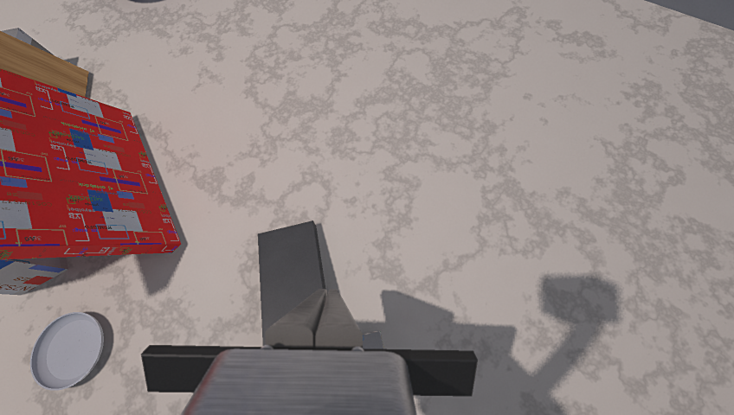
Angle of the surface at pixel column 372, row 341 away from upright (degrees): 90
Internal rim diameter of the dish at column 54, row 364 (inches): 2.1
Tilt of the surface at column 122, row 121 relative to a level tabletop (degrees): 66
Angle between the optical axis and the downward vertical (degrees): 19
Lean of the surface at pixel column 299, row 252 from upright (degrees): 80
